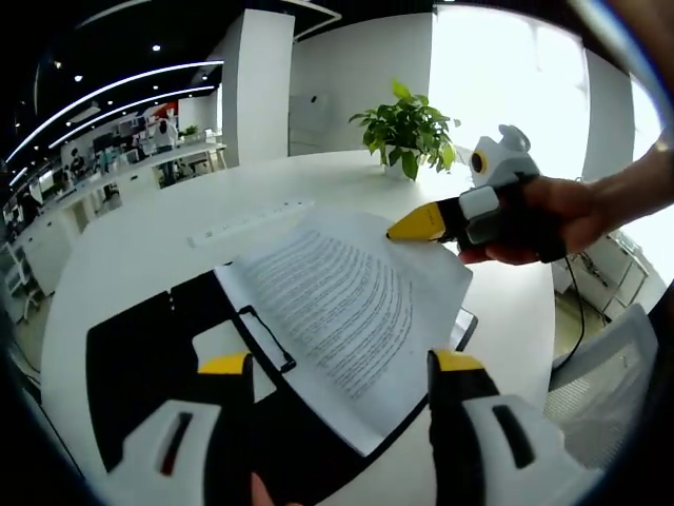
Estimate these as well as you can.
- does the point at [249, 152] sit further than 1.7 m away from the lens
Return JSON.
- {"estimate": true}
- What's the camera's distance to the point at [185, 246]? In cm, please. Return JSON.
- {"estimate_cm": 35.3}
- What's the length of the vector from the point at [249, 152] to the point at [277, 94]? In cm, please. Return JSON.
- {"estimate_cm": 85.8}
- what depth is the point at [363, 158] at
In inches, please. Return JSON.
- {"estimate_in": 43.9}
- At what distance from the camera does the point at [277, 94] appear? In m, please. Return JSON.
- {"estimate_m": 2.232}
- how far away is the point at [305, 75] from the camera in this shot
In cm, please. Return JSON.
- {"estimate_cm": 271.2}
